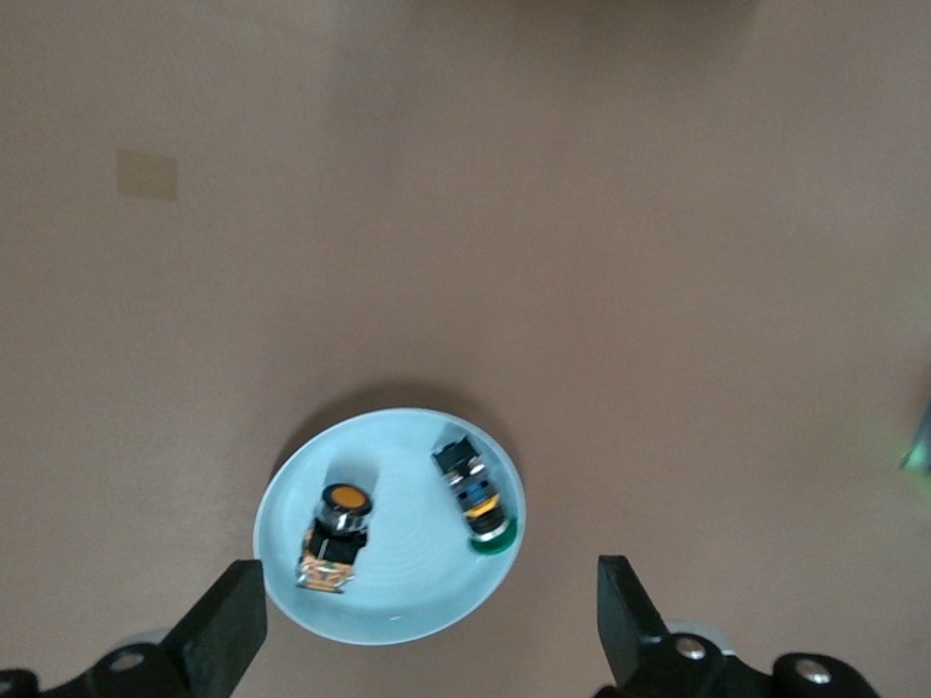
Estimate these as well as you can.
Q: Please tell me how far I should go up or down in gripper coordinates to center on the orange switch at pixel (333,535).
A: Go 7.6 centimetres down.
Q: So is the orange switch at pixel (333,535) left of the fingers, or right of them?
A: Confirmed: left.
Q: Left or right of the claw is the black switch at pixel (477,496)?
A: Should be right.
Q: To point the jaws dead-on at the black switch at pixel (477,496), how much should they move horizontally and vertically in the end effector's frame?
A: It's 1.5 centimetres right and 5.0 centimetres down in the gripper's frame.
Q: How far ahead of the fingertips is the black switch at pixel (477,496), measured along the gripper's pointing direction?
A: Around 20.8 centimetres forward.
